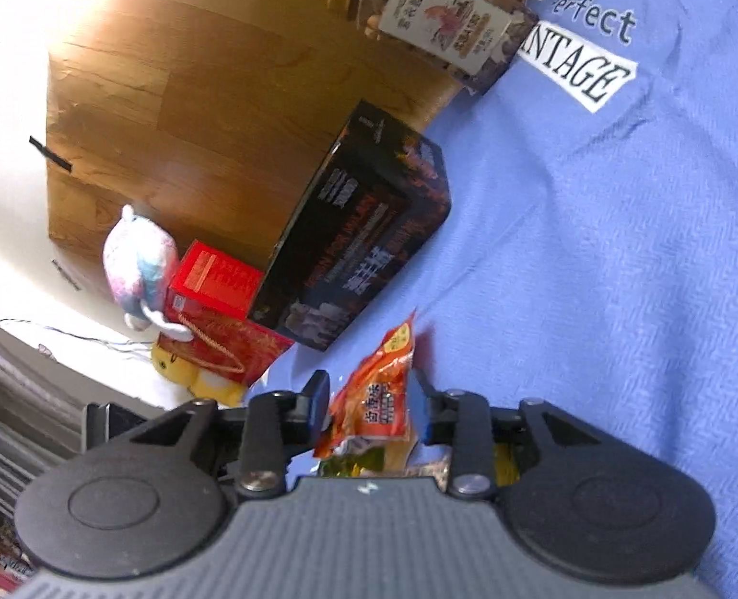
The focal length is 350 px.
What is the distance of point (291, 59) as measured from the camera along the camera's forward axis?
31.5 centimetres

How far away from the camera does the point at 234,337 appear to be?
495mm

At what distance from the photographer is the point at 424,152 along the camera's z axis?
0.258m

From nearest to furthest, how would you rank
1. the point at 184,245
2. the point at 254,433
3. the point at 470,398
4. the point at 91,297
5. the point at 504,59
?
the point at 254,433 → the point at 470,398 → the point at 504,59 → the point at 184,245 → the point at 91,297

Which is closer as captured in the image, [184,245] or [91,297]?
[184,245]

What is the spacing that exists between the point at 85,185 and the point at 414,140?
533mm

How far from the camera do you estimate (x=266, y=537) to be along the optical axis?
0.043m

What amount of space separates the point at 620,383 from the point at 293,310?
26.2 centimetres

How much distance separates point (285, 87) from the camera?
0.342 meters

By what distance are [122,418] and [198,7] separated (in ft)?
1.333

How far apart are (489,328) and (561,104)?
0.118 metres

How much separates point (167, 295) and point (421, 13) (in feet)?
1.491

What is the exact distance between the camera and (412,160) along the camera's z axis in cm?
23.4

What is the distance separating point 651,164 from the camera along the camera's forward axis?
84 millimetres

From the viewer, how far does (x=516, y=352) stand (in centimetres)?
12.4

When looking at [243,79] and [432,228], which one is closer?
[432,228]

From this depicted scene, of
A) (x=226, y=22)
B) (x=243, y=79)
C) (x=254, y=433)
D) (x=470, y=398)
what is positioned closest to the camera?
(x=254, y=433)

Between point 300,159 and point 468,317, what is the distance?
34.1 centimetres

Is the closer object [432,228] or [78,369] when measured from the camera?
[432,228]

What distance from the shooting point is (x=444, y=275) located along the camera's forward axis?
7.60 inches

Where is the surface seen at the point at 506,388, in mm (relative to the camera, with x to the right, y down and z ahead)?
(51, 33, 122)

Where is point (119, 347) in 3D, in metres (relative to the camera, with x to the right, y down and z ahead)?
(-0.635, 0.125, 0.744)

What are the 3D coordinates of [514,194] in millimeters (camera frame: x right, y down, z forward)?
(70, -50, 156)
